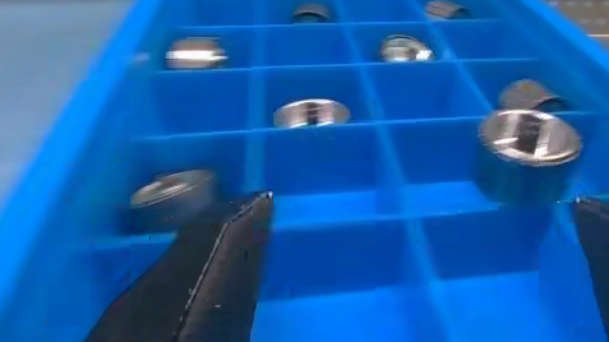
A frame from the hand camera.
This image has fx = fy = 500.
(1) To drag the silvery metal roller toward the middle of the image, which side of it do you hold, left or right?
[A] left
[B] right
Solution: A
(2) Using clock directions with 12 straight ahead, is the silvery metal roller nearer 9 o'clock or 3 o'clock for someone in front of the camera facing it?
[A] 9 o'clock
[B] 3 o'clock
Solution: A
